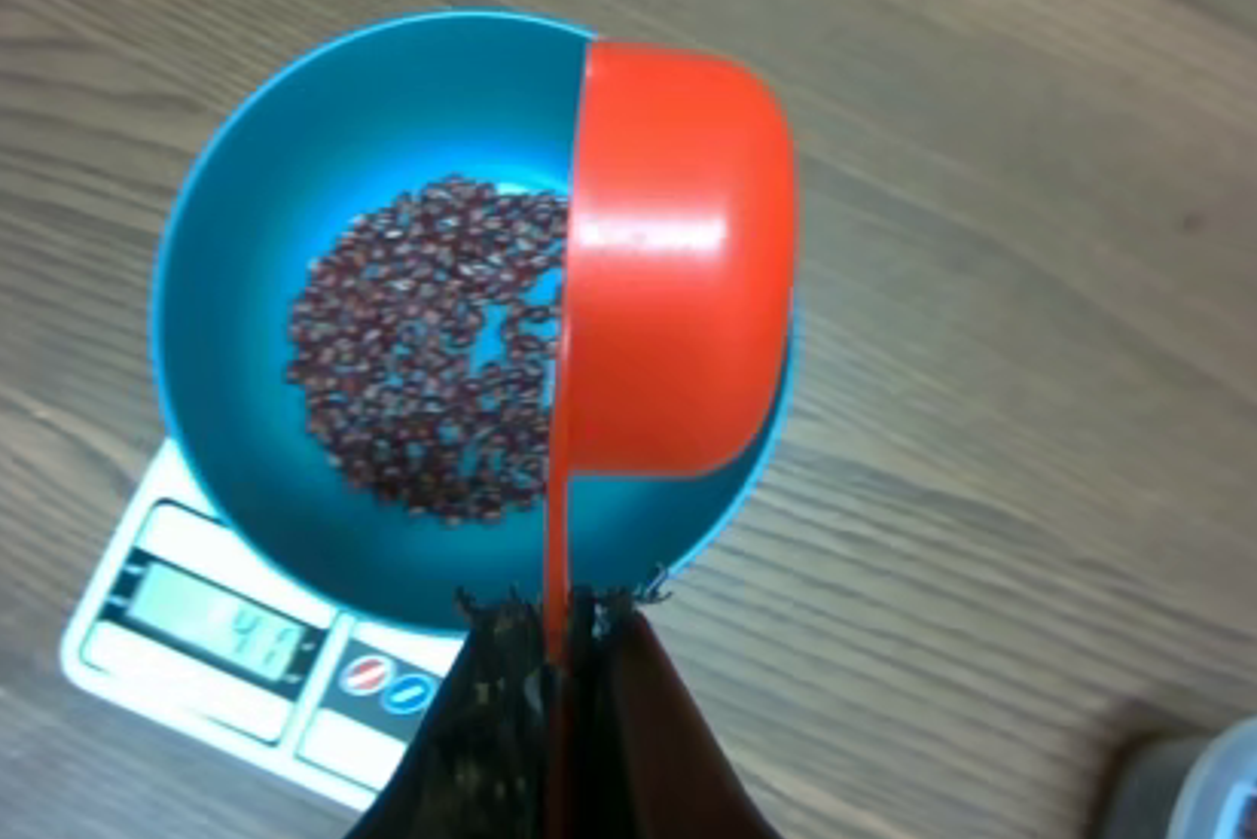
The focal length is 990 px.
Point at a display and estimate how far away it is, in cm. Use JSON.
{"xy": [187, 608], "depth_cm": 30.7}
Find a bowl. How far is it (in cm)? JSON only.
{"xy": [431, 99], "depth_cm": 29.6}
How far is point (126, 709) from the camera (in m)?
0.31
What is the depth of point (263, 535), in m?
0.24
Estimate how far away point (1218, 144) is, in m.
0.43
